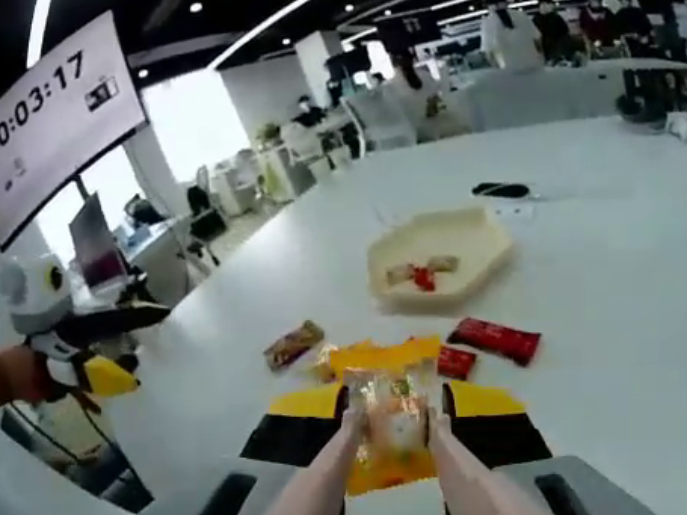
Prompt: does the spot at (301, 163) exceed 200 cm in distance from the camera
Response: yes

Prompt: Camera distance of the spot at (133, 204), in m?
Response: 3.89 m

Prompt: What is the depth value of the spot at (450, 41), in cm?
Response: 505 cm

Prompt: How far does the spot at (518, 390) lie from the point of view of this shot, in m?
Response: 0.23 m

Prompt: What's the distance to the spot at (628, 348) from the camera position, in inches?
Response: 8 in

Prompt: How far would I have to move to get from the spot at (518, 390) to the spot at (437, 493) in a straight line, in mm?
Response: 115 mm

